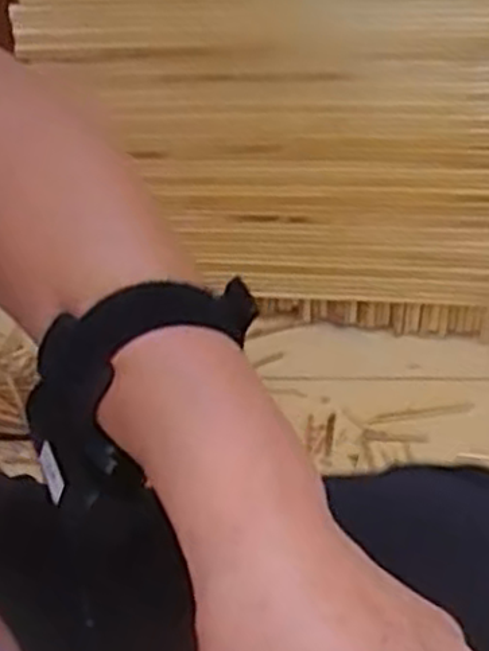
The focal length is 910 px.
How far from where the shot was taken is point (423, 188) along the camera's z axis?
0.819 m

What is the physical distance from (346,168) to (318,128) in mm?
45

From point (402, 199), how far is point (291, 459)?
577 millimetres

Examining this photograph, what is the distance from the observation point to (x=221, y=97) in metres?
0.783

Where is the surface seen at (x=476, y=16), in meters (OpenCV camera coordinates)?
(0.185, -0.245, 0.726)

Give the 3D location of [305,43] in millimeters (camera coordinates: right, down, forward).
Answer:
(51, -230, 756)

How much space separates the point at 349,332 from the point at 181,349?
2.041 feet

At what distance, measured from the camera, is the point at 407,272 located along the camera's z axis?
0.865 m

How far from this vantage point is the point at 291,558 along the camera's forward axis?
0.265 metres

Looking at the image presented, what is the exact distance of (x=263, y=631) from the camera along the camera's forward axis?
0.250 m

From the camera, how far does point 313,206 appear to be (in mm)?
839

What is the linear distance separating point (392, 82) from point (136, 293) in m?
0.518

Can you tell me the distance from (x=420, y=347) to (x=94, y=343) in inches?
25.14

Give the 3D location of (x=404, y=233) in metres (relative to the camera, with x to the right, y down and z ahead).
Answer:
(0.150, -0.086, 0.846)

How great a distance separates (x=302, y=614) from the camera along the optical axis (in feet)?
0.833

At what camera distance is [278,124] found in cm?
79.8

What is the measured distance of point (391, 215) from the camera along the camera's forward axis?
2.751 ft
